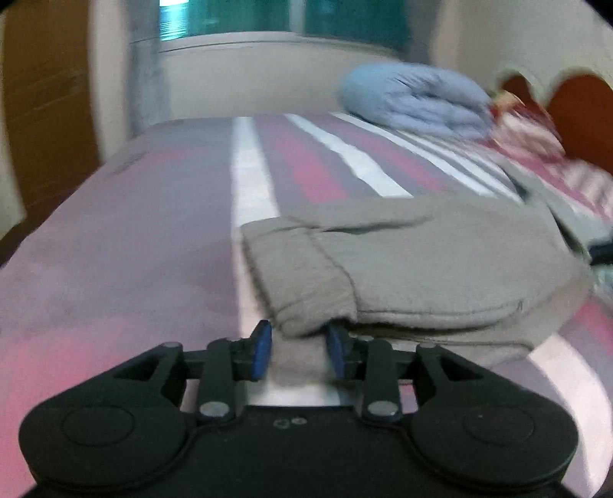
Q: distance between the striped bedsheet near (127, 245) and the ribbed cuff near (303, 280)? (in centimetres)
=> 21.7 cm
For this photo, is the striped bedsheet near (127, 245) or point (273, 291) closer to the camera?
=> point (273, 291)
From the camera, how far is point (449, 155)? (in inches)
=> 25.1 in
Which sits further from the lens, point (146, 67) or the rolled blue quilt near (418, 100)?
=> point (146, 67)
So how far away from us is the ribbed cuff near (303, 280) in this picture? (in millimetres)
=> 170 mm
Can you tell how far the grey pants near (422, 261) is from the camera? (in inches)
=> 8.0 in
